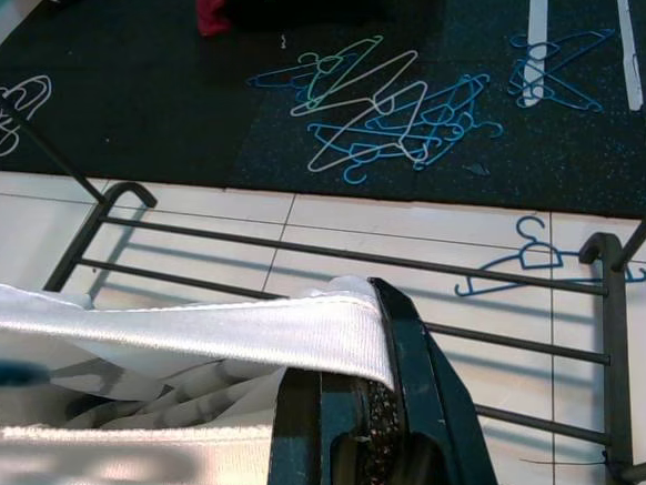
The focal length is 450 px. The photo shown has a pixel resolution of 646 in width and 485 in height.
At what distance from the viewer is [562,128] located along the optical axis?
93.7 cm

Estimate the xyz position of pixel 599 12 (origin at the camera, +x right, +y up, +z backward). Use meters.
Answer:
(0.662, 0.550, -1.080)

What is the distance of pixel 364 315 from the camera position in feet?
0.275

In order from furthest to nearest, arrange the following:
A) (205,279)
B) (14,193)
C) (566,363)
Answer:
(14,193) > (205,279) > (566,363)

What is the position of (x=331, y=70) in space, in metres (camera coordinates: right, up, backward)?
(0.021, 0.449, -1.167)

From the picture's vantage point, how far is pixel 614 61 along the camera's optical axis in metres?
0.997

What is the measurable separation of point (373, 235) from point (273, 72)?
1.932ft

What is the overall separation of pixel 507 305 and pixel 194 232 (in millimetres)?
593

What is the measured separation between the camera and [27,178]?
1.197 m

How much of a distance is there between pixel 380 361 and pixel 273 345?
1.8cm

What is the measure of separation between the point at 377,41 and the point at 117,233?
82.4 cm

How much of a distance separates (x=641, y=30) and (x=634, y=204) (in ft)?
1.596

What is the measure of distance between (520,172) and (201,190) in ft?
2.296

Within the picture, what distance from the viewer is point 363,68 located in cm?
114.7

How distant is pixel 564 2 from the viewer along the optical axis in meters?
1.120

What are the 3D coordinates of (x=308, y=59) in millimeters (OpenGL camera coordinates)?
(-41, 496, -1209)

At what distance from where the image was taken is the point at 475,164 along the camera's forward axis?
3.063 ft

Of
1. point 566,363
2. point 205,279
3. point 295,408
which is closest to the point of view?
point 295,408

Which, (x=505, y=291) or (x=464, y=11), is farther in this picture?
(x=464, y=11)

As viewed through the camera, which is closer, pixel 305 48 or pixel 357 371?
pixel 357 371

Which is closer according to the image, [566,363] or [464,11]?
[566,363]

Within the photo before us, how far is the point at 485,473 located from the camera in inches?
2.48

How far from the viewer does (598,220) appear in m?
0.829
